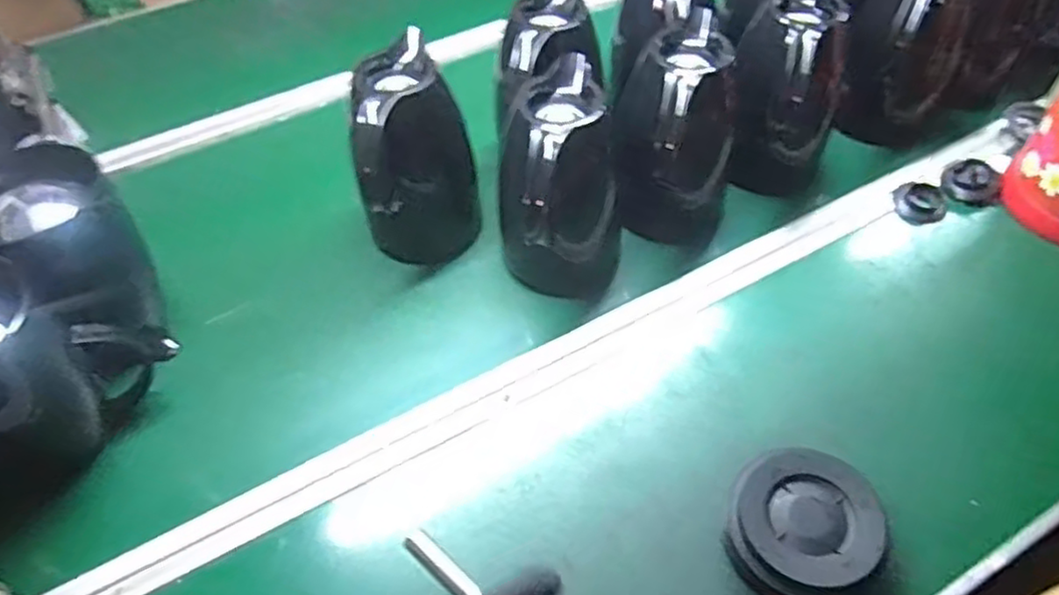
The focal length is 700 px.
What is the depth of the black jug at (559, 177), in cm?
68.4
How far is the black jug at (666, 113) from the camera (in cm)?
72.1
